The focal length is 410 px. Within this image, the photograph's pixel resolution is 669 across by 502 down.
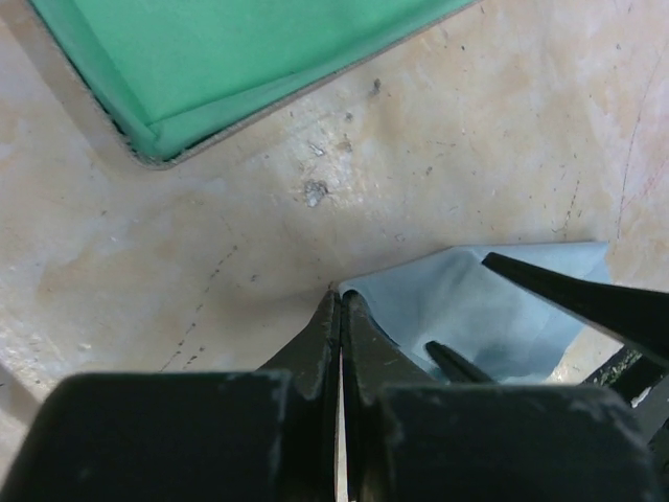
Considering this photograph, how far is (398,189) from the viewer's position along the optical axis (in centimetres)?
15.5

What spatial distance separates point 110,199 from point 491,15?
15.3 centimetres

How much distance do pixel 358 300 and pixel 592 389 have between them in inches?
4.18

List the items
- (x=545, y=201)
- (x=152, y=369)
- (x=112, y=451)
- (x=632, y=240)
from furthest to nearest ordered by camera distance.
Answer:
(x=632, y=240) → (x=545, y=201) → (x=152, y=369) → (x=112, y=451)

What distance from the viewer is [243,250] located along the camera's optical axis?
0.14 meters

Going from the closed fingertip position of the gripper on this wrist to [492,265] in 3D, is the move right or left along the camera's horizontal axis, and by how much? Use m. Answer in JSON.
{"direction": "right", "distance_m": 0.056}

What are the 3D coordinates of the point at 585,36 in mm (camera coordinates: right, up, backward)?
(109, 96, -179)

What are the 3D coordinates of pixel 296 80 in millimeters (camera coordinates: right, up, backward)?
(-13, 50, -119)

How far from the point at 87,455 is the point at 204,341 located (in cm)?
11.1

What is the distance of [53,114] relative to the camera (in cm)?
10.9

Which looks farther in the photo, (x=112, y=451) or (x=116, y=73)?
(x=116, y=73)

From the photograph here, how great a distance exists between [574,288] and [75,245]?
14.8 centimetres

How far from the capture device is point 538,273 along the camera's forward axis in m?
0.13

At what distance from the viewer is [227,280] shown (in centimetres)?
13.6

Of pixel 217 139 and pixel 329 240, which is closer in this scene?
pixel 217 139

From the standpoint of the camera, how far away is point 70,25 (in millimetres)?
99

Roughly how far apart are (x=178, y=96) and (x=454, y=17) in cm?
10.5

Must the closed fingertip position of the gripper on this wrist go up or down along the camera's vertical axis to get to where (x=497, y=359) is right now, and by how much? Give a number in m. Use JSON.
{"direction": "down", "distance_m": 0.031}

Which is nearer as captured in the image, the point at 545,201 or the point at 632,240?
the point at 545,201

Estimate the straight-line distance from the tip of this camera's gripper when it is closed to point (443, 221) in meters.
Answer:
0.06

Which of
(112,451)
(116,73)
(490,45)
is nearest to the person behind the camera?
(112,451)

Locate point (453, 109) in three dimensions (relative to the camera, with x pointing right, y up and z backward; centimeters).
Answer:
(4.4, 5.6, -15.9)

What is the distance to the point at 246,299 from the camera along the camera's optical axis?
14.0cm

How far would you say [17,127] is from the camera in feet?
0.35

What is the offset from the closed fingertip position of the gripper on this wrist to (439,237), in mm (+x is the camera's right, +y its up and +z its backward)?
(40, 25, -18)

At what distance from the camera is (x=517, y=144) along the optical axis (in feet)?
0.57

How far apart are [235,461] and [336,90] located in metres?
0.13
